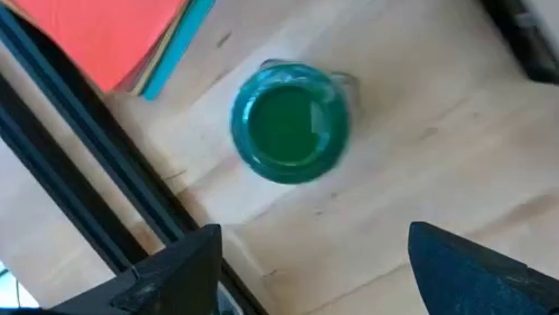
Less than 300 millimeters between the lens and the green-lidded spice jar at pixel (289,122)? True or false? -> True.
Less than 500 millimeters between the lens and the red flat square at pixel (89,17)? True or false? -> True.
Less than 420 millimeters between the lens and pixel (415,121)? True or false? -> True.
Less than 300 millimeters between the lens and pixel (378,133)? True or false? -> True.
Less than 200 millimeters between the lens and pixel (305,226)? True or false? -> False.
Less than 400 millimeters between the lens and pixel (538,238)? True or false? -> True.
